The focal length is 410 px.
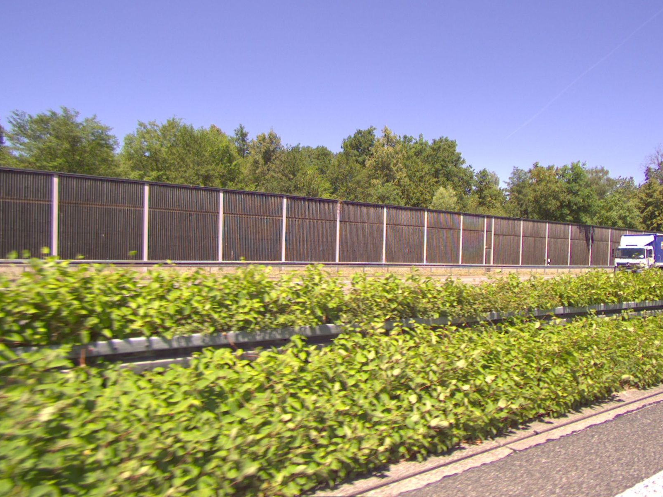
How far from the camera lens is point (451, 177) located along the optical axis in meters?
62.0

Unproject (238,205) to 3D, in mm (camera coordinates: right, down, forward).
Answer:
(-5530, -2455, 24460)

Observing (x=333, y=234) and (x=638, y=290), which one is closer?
(x=638, y=290)

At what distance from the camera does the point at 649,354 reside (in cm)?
507

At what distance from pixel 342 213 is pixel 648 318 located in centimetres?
2221

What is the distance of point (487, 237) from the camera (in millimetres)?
35962

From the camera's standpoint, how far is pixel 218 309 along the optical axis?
144 inches

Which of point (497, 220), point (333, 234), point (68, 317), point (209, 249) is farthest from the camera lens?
point (497, 220)

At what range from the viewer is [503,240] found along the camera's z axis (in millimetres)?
37038

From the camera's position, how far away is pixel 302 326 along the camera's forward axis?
3.95m

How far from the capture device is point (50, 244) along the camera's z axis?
19.8 metres

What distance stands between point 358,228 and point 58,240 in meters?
17.7

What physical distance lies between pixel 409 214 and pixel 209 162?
20979mm

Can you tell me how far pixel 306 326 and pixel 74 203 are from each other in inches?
817

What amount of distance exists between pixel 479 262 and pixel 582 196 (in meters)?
18.6

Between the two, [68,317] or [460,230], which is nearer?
[68,317]

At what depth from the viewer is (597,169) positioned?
256 ft

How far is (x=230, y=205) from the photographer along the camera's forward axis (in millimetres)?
24238

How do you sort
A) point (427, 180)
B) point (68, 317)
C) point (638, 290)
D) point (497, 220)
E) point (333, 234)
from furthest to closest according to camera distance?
point (427, 180) > point (497, 220) > point (333, 234) > point (638, 290) > point (68, 317)

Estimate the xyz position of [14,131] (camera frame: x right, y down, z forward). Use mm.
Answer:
(-24298, -8588, 31471)

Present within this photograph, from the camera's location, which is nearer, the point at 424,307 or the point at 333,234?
the point at 424,307

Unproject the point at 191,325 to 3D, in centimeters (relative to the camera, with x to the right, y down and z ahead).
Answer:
(-122, 64, 355)

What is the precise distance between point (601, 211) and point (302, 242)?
4397 cm
